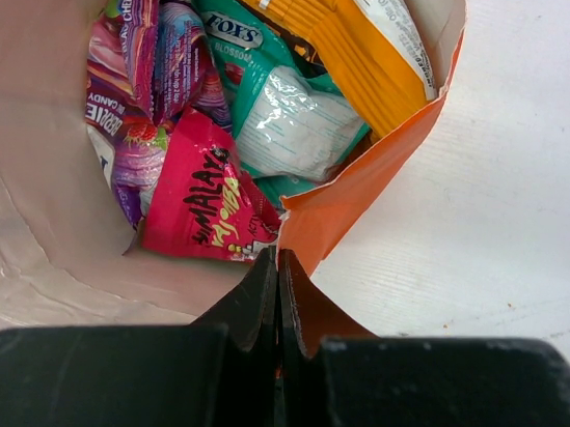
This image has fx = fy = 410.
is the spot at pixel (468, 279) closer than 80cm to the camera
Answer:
yes
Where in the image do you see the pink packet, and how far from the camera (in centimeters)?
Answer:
(201, 200), 20.7cm
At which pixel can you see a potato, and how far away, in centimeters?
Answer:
no potato visible
